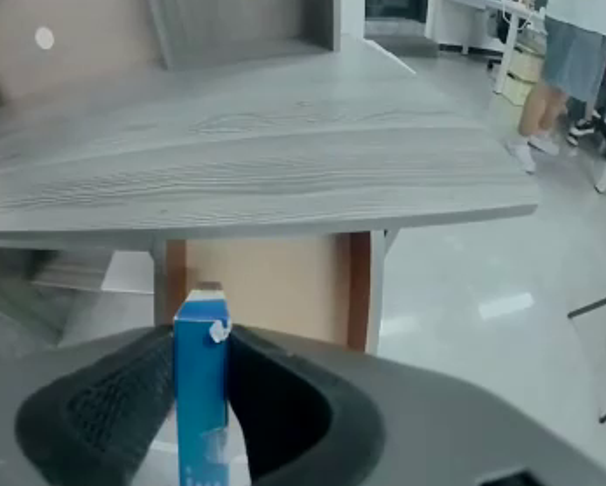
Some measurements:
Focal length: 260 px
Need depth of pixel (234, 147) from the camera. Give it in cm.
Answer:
17.8 cm
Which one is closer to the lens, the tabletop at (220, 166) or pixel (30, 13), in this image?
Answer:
the tabletop at (220, 166)
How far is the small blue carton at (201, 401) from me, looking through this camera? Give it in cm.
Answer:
10.2 cm
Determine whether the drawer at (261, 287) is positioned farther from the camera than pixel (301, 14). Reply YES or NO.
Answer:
NO
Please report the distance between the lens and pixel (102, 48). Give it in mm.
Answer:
321 mm
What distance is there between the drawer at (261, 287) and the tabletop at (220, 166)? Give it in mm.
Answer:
138 mm
